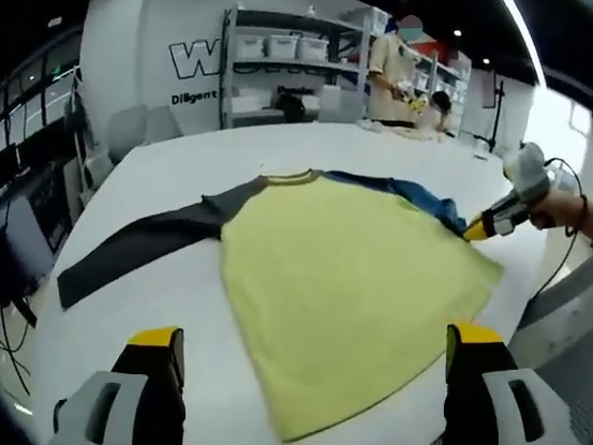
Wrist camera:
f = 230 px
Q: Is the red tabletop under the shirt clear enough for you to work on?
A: The tabletop under the shirt is white, not red, and the area around the shirt looks mostly clear.
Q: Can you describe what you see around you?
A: I see a long-sleeved shirt laid out on a large white table, with my gripper's yellow-tipped fingers at the bottom edge. On the right, a hand holds another yellow-tipped device near the end of one sleeve. Behind the table are people, metal shelves with bins, and a wall with large lettering.
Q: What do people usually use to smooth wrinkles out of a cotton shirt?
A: A clothes iron
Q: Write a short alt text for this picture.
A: A yellow-green shirt with one dark grey sleeve and one blue sleeve lies spread on a white table in a workspace.
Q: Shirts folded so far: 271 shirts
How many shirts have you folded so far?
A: 271 shirts
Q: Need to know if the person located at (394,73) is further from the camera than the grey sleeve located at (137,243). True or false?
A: true
